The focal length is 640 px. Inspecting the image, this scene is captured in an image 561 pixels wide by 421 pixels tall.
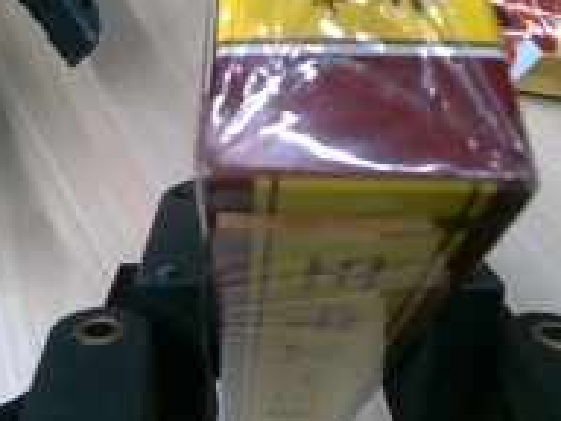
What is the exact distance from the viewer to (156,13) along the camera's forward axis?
0.731 ft

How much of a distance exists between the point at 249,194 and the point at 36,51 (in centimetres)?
19.6

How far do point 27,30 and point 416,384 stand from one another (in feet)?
0.65

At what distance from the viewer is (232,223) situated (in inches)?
2.05

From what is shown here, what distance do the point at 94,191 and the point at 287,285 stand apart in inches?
5.49

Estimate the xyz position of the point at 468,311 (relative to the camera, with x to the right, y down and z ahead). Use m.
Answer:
(0.021, 0.011, 0.075)

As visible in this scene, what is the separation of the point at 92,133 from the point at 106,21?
4.9 centimetres

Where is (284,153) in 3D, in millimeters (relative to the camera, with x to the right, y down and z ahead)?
(0, -4, 48)

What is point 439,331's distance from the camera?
0.07 meters

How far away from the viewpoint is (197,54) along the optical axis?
8.38 inches

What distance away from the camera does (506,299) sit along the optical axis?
167mm

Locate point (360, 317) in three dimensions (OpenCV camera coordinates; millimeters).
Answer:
(8, 11, 68)

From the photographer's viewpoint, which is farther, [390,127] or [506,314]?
[506,314]

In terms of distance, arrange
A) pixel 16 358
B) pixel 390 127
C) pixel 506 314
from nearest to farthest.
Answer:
pixel 390 127
pixel 506 314
pixel 16 358

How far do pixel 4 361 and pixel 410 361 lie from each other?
123 mm

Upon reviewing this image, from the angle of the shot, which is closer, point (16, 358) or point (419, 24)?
point (419, 24)

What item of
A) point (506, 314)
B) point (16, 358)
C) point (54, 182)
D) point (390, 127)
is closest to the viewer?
point (390, 127)

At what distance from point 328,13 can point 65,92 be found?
17.3 centimetres

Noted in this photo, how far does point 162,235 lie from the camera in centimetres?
8.5

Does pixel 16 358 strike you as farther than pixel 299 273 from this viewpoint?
Yes

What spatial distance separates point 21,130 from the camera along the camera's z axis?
200mm

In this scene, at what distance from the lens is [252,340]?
0.07 metres

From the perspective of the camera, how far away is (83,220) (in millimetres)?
183
